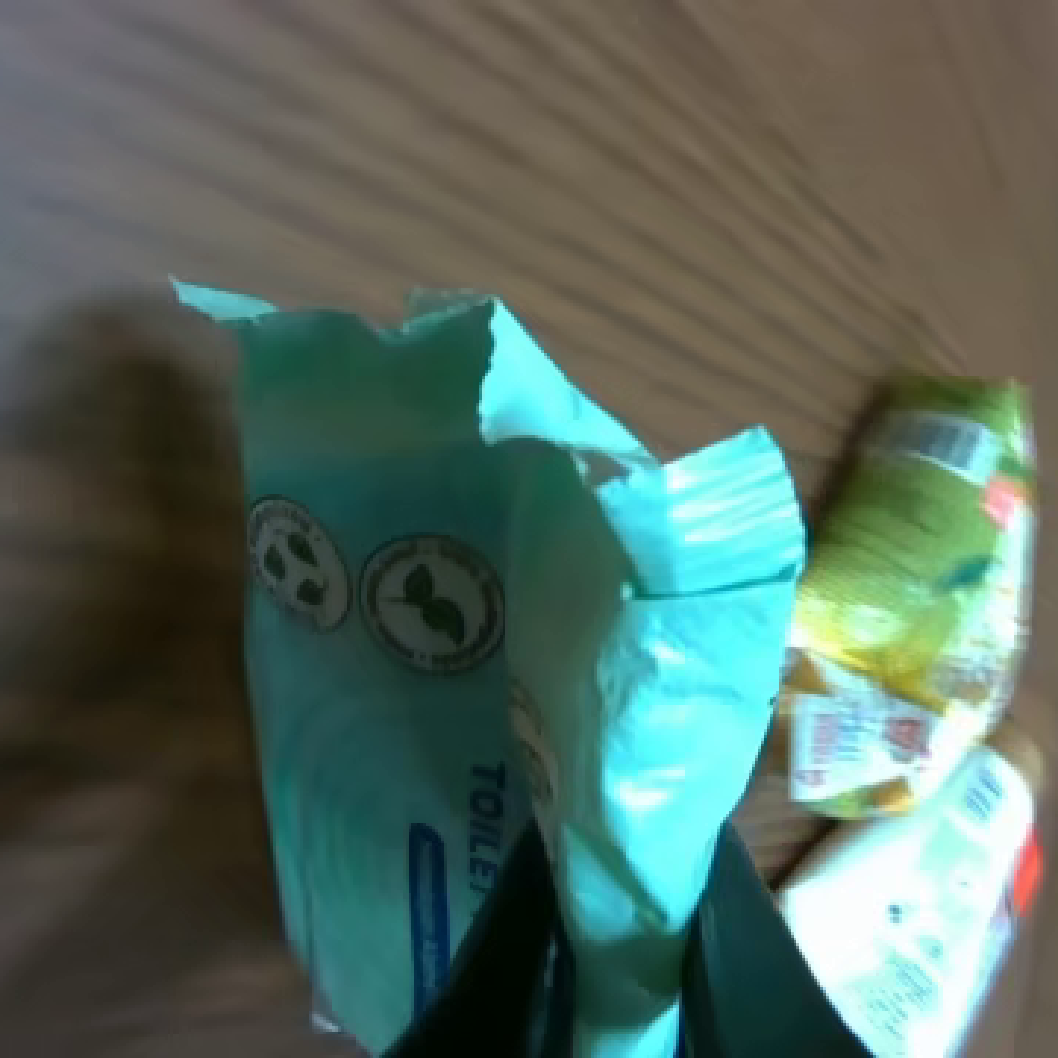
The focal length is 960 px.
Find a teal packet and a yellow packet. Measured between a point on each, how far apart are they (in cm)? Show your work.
Teal packet: at (524, 586), depth ≈ 7.6 cm
Yellow packet: at (909, 633), depth ≈ 25.7 cm
Gap across the image ≈ 8.8 cm
Depth gap = 25.7 - 7.6 = 18.1 cm
Distance = √(gap across the image² + depth gap²) = √(8.8² + 18.1²) = 20.1 cm
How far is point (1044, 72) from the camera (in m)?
0.437
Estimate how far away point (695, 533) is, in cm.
6.7
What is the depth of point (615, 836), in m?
0.068
